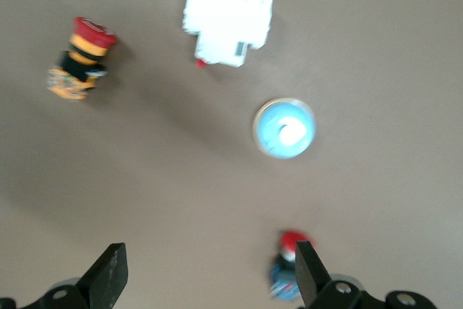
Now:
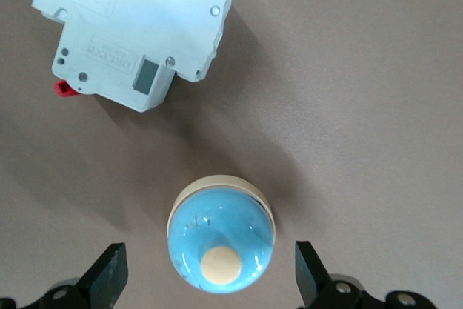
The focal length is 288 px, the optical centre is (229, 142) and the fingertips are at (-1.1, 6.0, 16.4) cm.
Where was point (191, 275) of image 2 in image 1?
[274, 145]
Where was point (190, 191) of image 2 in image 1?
[265, 107]
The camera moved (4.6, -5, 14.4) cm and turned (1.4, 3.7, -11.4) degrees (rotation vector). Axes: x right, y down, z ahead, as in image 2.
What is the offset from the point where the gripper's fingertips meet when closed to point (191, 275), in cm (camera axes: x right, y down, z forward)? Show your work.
Same point in image 1: (274, 145)
Lens distortion: small
Without the rotation = (274, 145) rotated by (-1.4, -3.7, 11.4) degrees = (253, 159)
Shift in y = 159 - 275 = -116 px
Pixels from centre = 159 - 142 = 17 px
Depth = (focal length * move down - pixels from centre * move ahead) / shift = (288 * (-5) - 17 * 14.4) / (-116) = (-1440 - 244.8) / (-116) = -1684.8 / (-116) = 14.5 cm
Right of the camera = (x - centre x) * depth / focal length = (191 - 229) * 14.5 / 288 = -1.9 cm
Down from the camera = (y - centre y) * depth / focal length = (275 - 142) * 14.5 / 288 = 6.7 cm
Offset = (right, down, depth) - fingertips = (-1.9, 6.7, 14.5) - (-1.1, 6.0, 16.4) = (-0.8, 0.7, -1.9) cm
Is that point where the fingertips would close? yes
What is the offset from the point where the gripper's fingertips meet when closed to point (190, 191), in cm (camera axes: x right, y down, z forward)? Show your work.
Same point in image 1: (265, 107)
Lens distortion: small
Without the rotation = (265, 107) rotated by (-1.4, -3.7, 11.4) degrees = (252, 120)
Shift in y = 120 - 191 = -71 px
Pixels from centre = 120 - 142 = -22 px
Depth = (focal length * move down - pixels from centre * move ahead) / shift = (288 * (-5) - (-22) * 14.4) / (-71) = (-1440 - (-316.8)) / (-71) = -1123.2 / (-71) = 15.8 cm
Right of the camera = (x - centre x) * depth / focal length = (190 - 229) * 15.8 / 288 = -2.1 cm
Down from the camera = (y - centre y) * depth / focal length = (191 - 142) * 15.8 / 288 = 2.7 cm
Offset = (right, down, depth) - fingertips = (-2.1, 2.7, 15.8) - (-1.1, 6.0, 16.4) = (-1.0, -3.3, -0.6) cm
Is that point where the fingertips would close? no
